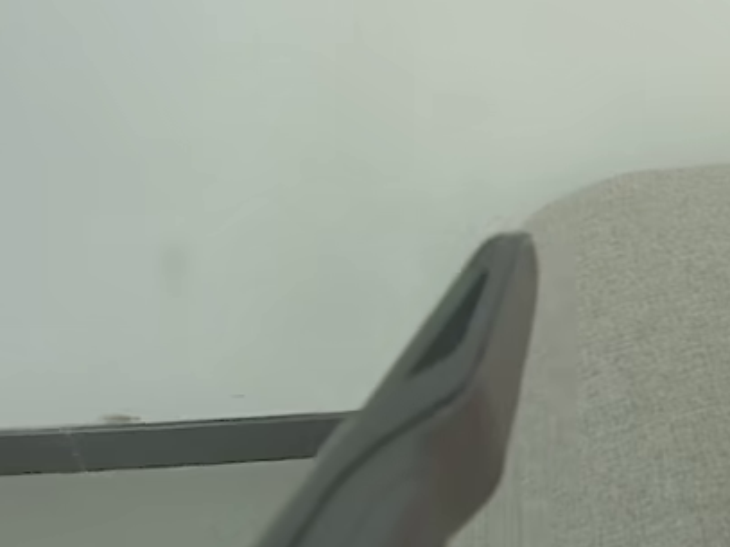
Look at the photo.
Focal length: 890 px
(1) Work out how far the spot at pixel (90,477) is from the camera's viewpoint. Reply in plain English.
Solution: The camera depth at the spot at pixel (90,477) is 76.5 centimeters.
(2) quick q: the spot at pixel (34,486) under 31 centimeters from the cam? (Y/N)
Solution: N.
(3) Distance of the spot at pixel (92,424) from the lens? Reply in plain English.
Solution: The distance between the lens and the spot at pixel (92,424) is 74.7 centimeters.
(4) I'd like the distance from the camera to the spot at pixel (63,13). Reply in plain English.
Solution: Looking through the camera, the spot at pixel (63,13) is about 53.3 centimeters away.
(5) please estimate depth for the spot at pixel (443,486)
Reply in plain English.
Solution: The spot at pixel (443,486) lies at roughly 8.6 centimeters from the camera.
